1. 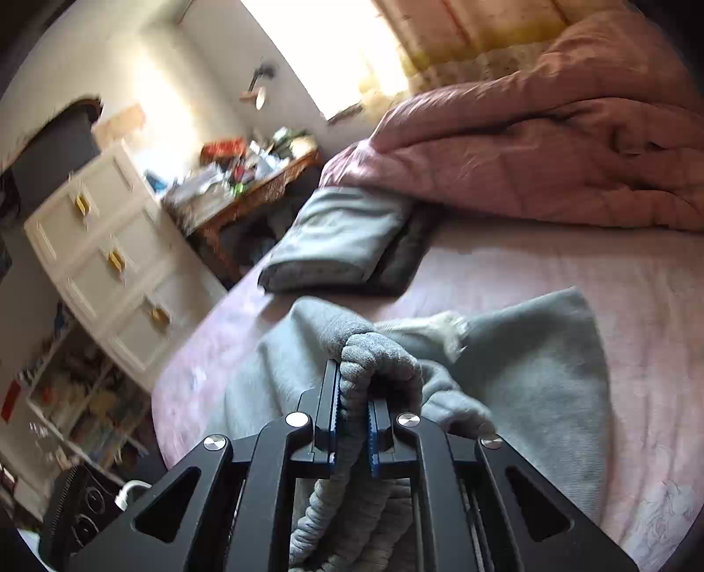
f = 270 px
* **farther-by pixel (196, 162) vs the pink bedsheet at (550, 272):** 1140mm
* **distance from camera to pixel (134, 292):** 887mm
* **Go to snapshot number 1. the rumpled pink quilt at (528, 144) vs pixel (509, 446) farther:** the rumpled pink quilt at (528, 144)
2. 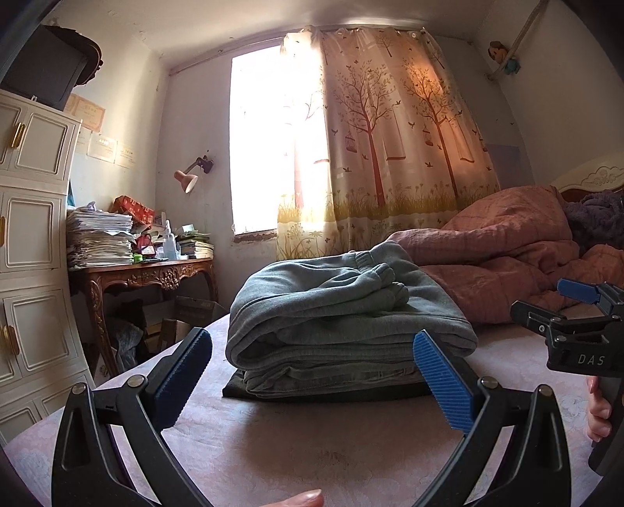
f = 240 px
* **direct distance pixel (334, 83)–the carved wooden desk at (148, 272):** 1576mm
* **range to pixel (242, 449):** 173mm
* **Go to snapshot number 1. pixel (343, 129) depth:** 1322mm
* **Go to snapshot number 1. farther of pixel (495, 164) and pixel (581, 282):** pixel (495, 164)
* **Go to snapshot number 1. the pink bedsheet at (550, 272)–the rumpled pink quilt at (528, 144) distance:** 171mm
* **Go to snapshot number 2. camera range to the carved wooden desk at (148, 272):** 843mm
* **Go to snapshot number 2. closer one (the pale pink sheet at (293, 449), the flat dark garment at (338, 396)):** the pale pink sheet
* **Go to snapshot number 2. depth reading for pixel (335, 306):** 257mm
